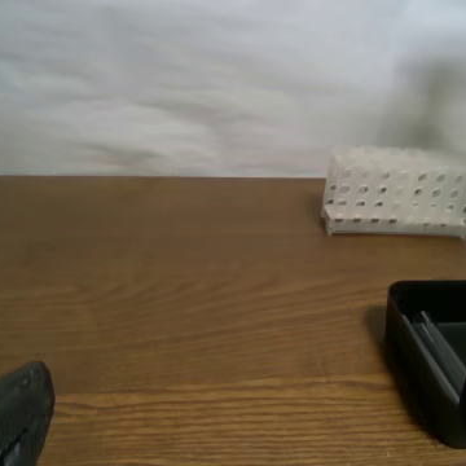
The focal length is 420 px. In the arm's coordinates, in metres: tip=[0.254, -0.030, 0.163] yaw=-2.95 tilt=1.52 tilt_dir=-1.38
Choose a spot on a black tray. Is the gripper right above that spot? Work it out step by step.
Black tray: pixel (465, 304)
Spot straight below the gripper: below the picture
Gap right in the picture ~ 0.191 m
Gap up in the picture ~ 0.232 m
Picture right, in the arm's axes = (cos(yaw), sin(yaw)) = (cos(-2.95), sin(-2.95)) = (-0.982, -0.190)
Picture up, in the arm's axes = (-sin(yaw), cos(yaw)) = (0.190, -0.982)
Move = gap right * picture right + gap up * picture up = 0.191 * (-0.982, -0.190) + 0.232 * (0.190, -0.982) = (-0.143, -0.264) m
New position = tip + move = (0.254, -0.030) + (-0.143, -0.264) = (0.111, -0.294) m
Length of the move = sqrt((-0.143)**2 + (-0.264)**2) = 0.300 m
Lined up (within 0.02 m)? 0.300 >= 0.02, so no
